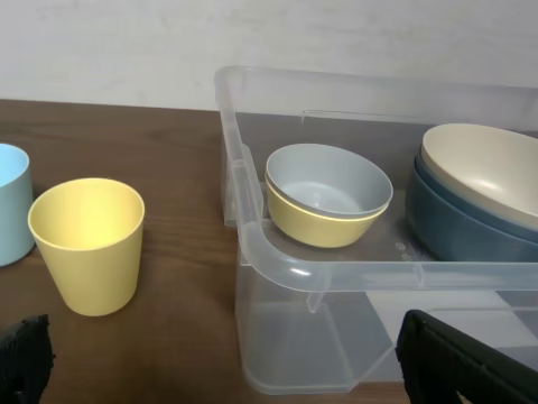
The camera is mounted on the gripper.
- If one sentence says the blue bowl located at (460, 239) is not left of centre and another says the blue bowl located at (460, 239) is not right of centre, which sentence is wrong, the first or the second?
- The second.
- Is the blue bowl located at (460, 239) closer to the left or right edge of the photo?
- Right.
